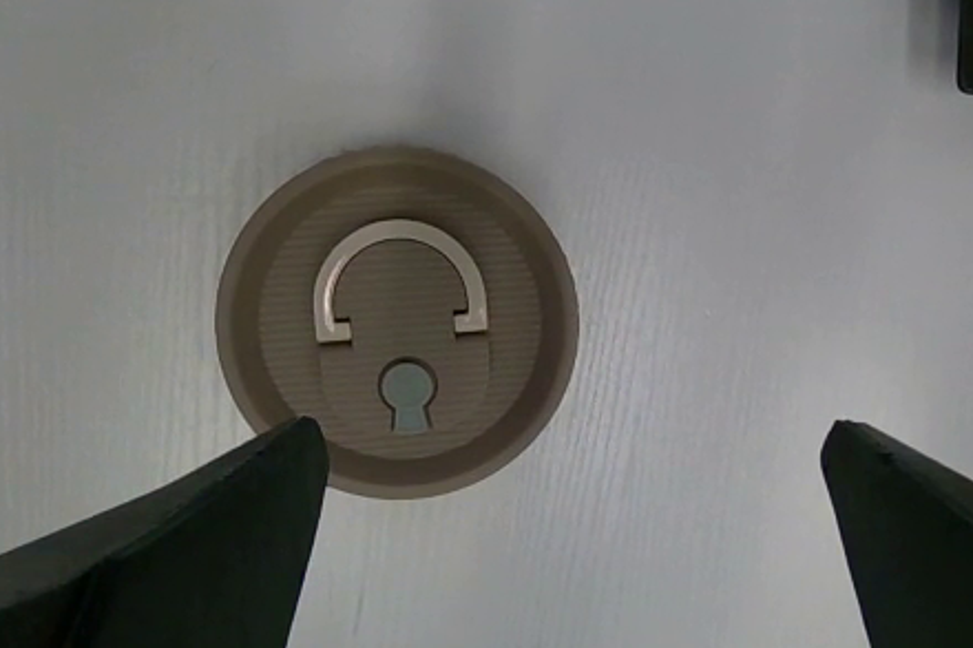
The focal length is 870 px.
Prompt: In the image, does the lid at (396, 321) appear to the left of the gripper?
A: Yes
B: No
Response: A: Yes

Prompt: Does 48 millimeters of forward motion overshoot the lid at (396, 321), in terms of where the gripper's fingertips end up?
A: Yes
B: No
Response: B: No

